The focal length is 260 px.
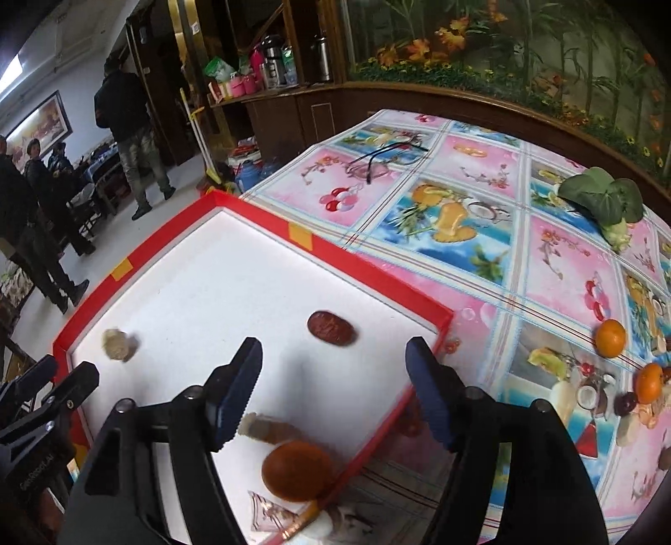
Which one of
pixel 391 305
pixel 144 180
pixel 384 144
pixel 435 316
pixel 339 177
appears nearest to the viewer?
pixel 435 316

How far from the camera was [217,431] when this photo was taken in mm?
63

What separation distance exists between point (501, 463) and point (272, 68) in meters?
1.855

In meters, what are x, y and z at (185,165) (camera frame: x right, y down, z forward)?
(-1.937, -1.463, 2.774)

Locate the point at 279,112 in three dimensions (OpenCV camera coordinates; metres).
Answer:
(-0.296, -0.908, 1.197)

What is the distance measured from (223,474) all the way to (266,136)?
1648 mm

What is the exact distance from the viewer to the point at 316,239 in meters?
0.186

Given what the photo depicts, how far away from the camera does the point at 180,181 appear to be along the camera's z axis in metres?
2.423

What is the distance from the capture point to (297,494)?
83 millimetres

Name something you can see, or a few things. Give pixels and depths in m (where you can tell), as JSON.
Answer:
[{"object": "patterned tablecloth", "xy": [482, 201], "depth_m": 0.244}, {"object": "orange", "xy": [298, 470], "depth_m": 0.089}, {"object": "leafy green vegetable", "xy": [604, 201]}, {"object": "date", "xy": [331, 328], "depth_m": 0.157}]

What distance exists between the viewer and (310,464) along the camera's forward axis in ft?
0.302

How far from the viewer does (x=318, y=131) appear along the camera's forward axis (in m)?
1.246

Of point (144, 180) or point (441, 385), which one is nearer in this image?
point (441, 385)

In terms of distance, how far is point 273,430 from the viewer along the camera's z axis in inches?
4.43

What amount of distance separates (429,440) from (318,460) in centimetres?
6.5

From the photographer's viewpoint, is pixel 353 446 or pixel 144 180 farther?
pixel 144 180

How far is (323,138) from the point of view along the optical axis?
1280mm

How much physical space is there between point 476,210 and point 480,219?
0.016 metres
